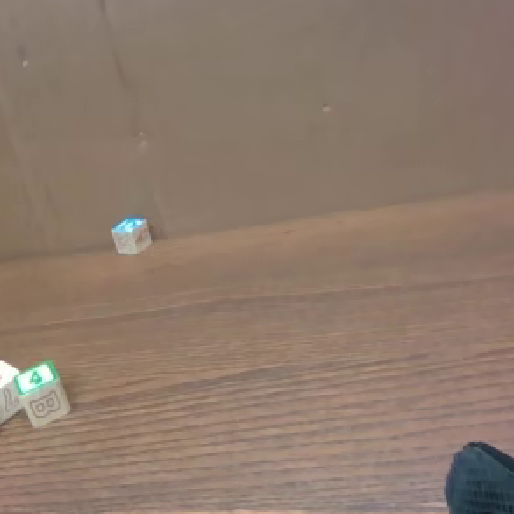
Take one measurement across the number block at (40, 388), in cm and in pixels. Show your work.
True size ≈ 4.0 cm
Opposite edges: (31, 369), (55, 420)
Size in the image = √((55 − 31)² + (420 − 369)²) = 56 px
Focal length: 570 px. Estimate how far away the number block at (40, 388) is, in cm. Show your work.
Depth = focal length × true size / size in the image = 570 × 4.0 / 56 = 40.7 cm
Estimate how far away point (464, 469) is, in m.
0.093
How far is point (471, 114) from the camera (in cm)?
53.8
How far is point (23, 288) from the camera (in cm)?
62.1
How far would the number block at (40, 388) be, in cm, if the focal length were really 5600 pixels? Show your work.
Depth = focal length × true size / size in the image = 5600 × 4.0 / 56 = 400.0 cm
